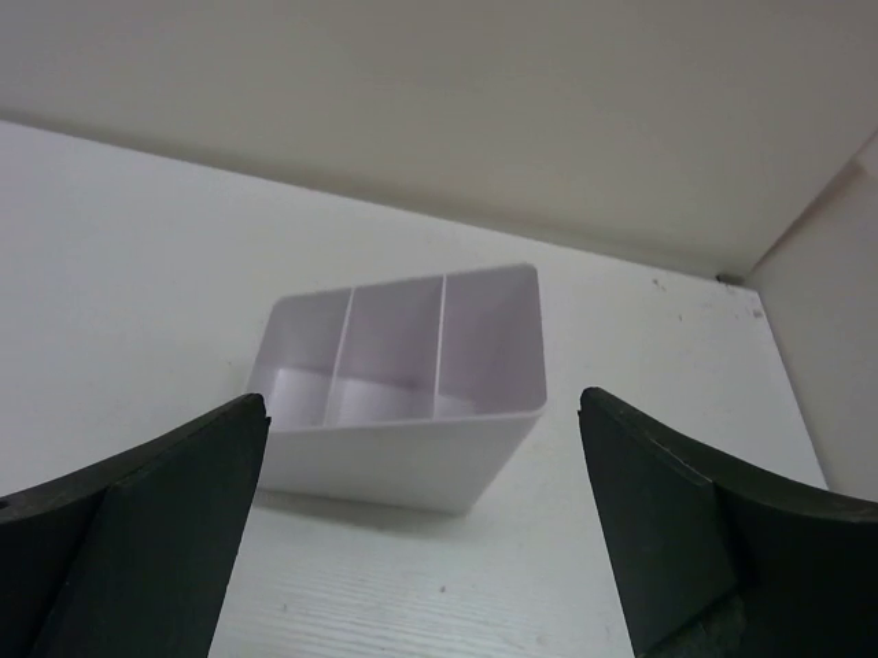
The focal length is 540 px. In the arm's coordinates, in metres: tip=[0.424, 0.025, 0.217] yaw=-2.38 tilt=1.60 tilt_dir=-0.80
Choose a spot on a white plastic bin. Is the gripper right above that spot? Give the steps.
White plastic bin: at (404, 387)
Going straight down, the gripper lands at: (367, 607)
Error right in the image ≈ 0.012 m
Error up in the image ≈ 0.140 m
Image right, in the arm's axes = (cos(yaw), sin(yaw)) = (cos(-2.38), sin(-2.38)) = (-0.724, -0.690)
Image up, in the arm's axes = (-sin(yaw), cos(yaw)) = (0.690, -0.724)
Move = error right · image right + error up · image up = 0.012 · (-0.724, -0.690) + 0.140 · (0.690, -0.724) = (0.088, -0.110) m
Target = tip + move = (0.424, 0.025) + (0.088, -0.110) = (0.512, -0.085) m
Length of the move = √(0.088² + (-0.110)²) = 0.141 m
Lined up (within 0.02 m)? 0.141 ≥ 0.02, so no
